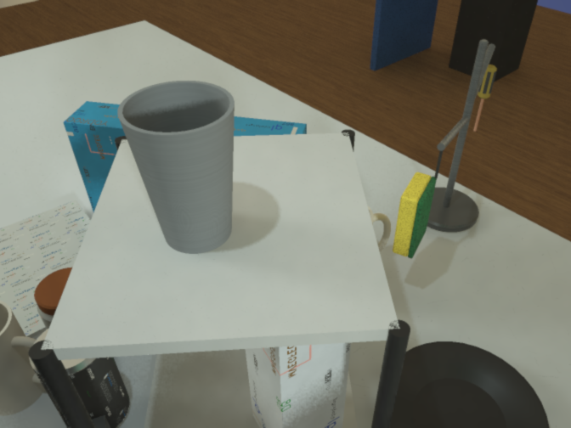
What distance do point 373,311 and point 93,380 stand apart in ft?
0.982

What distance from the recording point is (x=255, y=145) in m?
0.495

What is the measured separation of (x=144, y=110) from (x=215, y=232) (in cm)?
9.7

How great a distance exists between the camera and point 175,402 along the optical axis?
56.2 cm

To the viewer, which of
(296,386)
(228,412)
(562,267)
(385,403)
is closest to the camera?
(385,403)

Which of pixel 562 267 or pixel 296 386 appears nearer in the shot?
pixel 296 386

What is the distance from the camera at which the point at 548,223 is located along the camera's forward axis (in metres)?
2.103

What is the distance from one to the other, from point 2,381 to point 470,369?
1.655ft

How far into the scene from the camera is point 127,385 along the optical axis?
1.943 ft

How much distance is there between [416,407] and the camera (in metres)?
0.556

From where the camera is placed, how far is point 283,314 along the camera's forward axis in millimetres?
335

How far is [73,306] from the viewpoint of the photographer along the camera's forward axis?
34.6 centimetres

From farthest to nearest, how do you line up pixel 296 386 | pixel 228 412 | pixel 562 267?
1. pixel 562 267
2. pixel 228 412
3. pixel 296 386

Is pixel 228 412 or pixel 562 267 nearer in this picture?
pixel 228 412

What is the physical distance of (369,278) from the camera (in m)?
0.358

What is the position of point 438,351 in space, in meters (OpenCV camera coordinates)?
(0.180, 0.163, 0.594)

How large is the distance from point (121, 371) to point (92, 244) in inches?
10.75

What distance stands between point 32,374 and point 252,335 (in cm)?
36.4

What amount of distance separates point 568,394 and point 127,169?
1.750ft

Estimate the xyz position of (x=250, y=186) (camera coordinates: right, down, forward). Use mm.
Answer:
(-30, -24, 444)

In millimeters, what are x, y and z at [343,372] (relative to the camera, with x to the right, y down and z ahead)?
(51, 140, 448)

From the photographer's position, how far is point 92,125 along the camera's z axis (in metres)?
0.658
